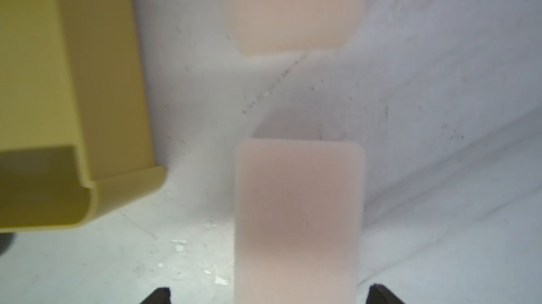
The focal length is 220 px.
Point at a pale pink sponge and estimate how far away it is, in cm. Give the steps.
Pixel: (285, 14)
Edges: (230, 17), (362, 17)
Size in the image = 362 - 230 = 132 px
Physical size ~ 8.2 cm
Depth = focal length * physical size / size in the image = 220 * 8.2 / 132 = 13.7 cm
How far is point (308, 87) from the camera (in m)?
0.142
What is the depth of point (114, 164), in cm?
10.8
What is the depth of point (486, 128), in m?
0.139
